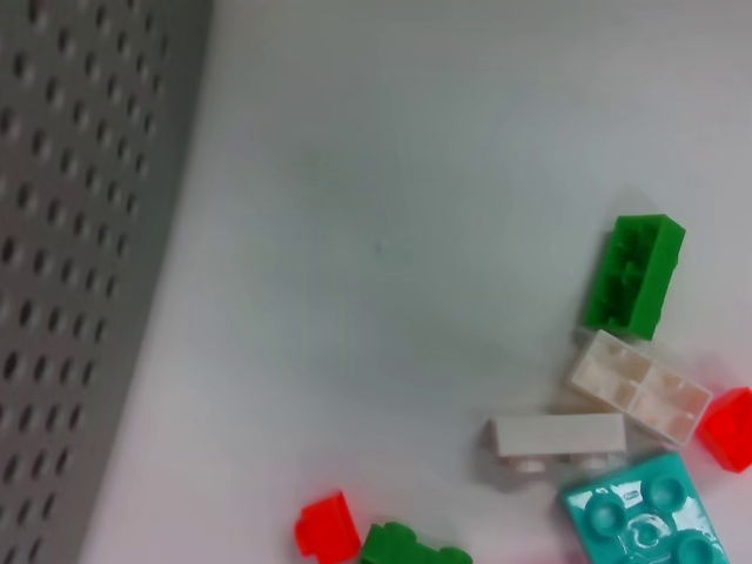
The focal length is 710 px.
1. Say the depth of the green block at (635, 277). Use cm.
Around 18.7 centimeters
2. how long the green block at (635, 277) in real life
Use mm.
Around 32 millimeters
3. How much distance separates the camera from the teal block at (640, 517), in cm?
Around 18.0 centimeters
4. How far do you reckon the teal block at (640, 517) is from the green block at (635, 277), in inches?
Around 2.4 inches
